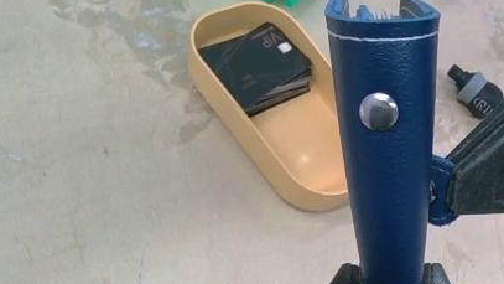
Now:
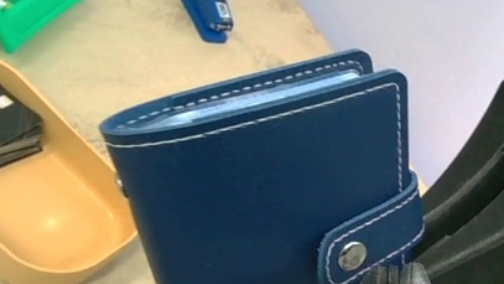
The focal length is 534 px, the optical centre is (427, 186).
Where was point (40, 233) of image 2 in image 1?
[307, 161]
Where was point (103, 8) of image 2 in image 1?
out of view
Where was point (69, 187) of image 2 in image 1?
[329, 124]
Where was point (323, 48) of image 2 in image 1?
out of view
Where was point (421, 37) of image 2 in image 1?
out of view
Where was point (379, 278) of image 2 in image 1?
on the gripper
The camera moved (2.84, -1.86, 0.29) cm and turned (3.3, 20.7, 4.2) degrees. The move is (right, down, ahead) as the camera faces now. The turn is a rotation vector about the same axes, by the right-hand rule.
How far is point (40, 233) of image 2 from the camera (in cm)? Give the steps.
In image 1: (307, 161)
Lens distortion: too large to triangulate
Depth ≈ 39.3 cm
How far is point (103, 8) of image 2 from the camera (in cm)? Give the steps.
In image 1: out of view, so can't triangulate
Depth ≈ 55.2 cm
